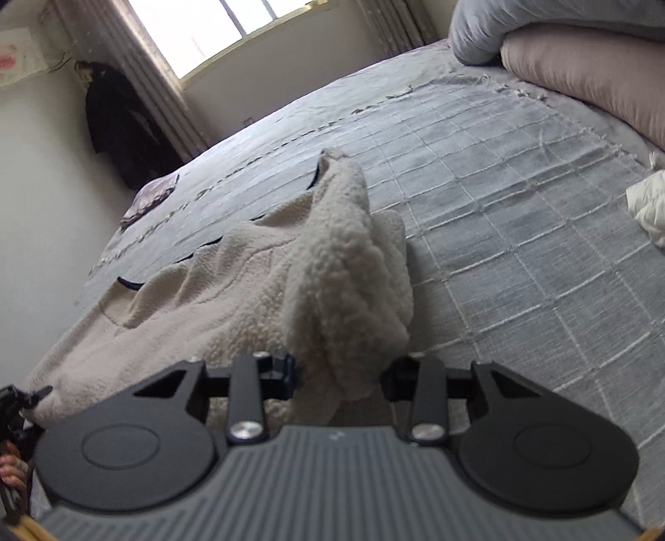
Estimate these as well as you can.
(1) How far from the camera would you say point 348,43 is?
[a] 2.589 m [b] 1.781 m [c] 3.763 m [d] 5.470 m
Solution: b
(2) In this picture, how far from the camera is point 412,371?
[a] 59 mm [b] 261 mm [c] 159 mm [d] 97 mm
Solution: d
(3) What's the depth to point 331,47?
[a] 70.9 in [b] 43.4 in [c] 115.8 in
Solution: a
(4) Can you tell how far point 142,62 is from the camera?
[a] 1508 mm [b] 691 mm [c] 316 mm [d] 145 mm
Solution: a
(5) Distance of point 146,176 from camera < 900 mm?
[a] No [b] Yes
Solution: a
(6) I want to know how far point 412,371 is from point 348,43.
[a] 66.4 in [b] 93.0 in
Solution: b
